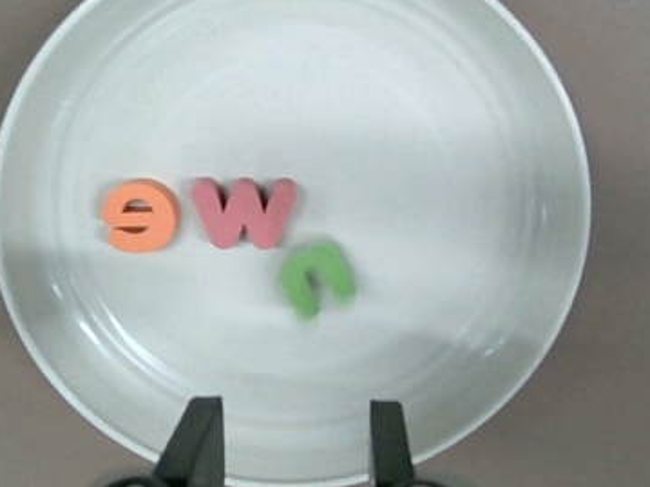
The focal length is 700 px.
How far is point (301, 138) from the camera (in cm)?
24.4
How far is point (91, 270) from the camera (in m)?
0.248
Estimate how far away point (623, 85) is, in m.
0.252
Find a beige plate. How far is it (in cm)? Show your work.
Pixel: (305, 22)
Edge pixels: (6, 113), (572, 298)
Apparent size = sqrt((572 - 6)**2 + (298 - 113)**2) = 595 px
Physical size ~ 19.7 cm
Distance = focal length * physical size / apparent size = 700 * 19.7 / 595 = 23.2 cm
